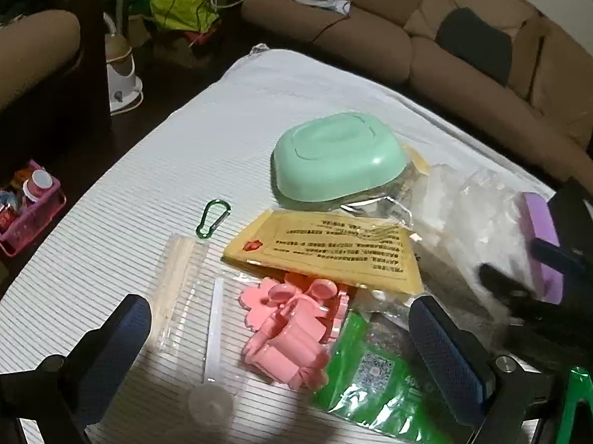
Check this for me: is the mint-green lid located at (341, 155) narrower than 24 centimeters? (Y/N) Y
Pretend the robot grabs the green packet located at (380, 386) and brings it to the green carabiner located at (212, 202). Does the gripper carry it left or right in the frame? left
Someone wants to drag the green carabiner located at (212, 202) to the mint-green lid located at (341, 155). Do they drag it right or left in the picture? right
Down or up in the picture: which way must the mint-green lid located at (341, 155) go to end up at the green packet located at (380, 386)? down
